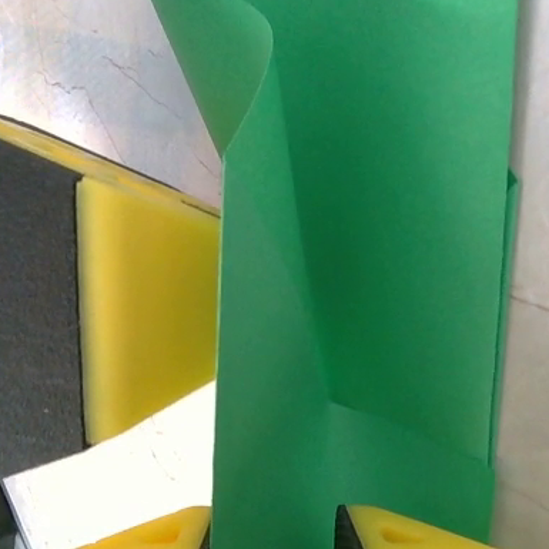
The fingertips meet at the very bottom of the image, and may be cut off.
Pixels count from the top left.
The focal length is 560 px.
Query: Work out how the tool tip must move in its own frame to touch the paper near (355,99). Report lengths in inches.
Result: 0.5 in to the right, then 2.5 in up, then 1.3 in forward
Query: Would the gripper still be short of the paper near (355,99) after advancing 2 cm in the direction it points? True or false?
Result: true
